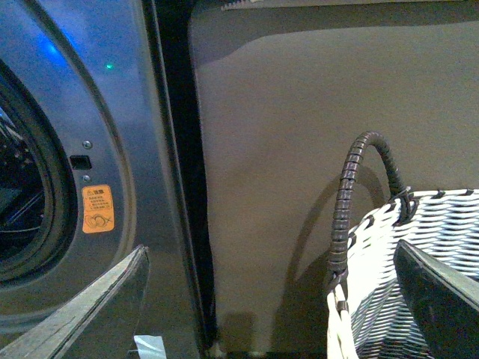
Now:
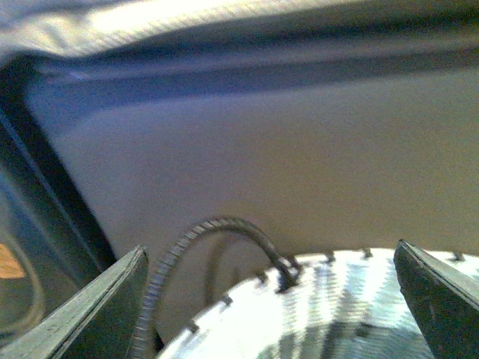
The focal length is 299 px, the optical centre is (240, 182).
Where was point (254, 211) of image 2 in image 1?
[374, 148]
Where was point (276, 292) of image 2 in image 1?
[393, 226]
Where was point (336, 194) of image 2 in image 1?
[453, 131]
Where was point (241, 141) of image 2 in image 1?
[385, 71]
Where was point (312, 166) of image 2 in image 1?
[440, 100]
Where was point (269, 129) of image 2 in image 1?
[414, 60]
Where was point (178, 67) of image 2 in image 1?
out of view
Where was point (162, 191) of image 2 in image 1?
[292, 123]
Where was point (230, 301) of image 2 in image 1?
[372, 220]
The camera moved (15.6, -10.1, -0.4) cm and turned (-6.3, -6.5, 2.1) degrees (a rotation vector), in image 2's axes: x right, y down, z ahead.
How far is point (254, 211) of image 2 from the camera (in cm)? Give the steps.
In image 1: (374, 148)
Lens distortion: small
Corrected for the turn = (374, 148) rotated by (6.3, 6.5, -2.1) degrees = (418, 105)
Shift in x = 418 - 254 = 164 px
Pixels from centre = 418 - 240 = 178 px
Depth = (focal length * move right - pixels from centre * move ahead) / shift = (299 * 15.6 - 178 * (-0.4)) / 164 = (4664.4 - (-71.2)) / 164 = 4735.6 / 164 = 28.9 cm
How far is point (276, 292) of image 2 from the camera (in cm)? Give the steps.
In image 1: (393, 226)
Lens distortion: small
Corrected for the turn = (393, 226) rotated by (6.3, 6.5, -2.1) degrees = (438, 188)
Shift in x = 438 - 276 = 162 px
Pixels from centre = 438 - 240 = 198 px
Depth = (focal length * move right - pixels from centre * move ahead) / shift = (299 * 15.6 - 198 * (-0.4)) / 162 = (4664.4 - (-79.2)) / 162 = 4743.6 / 162 = 29.3 cm
